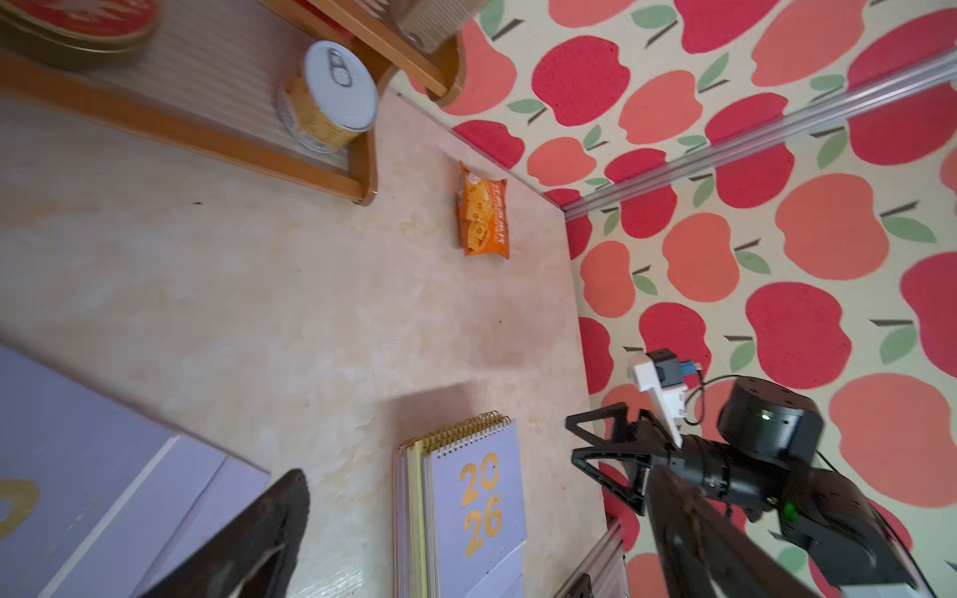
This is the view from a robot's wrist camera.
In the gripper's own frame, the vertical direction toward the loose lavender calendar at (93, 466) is down.
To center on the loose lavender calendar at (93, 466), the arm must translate left.
